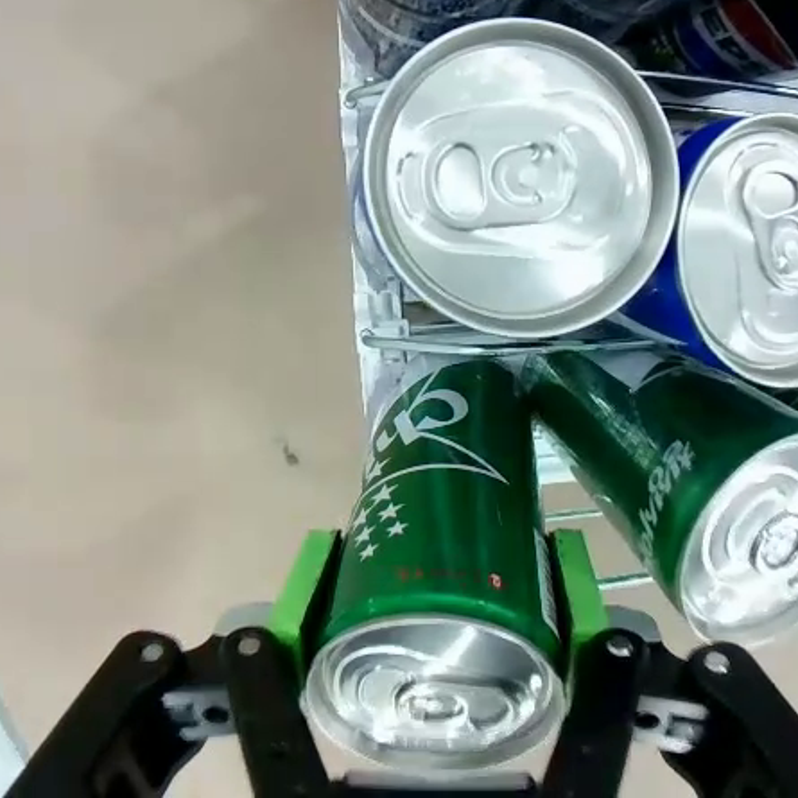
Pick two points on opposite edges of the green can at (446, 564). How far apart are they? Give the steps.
Physical size ≈ 4.2 cm
Edges: (339, 564), (551, 564)
Size in the image = 551 - 339 = 212 px
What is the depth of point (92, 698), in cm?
8.5
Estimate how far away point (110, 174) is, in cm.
21.7
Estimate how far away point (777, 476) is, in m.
0.116
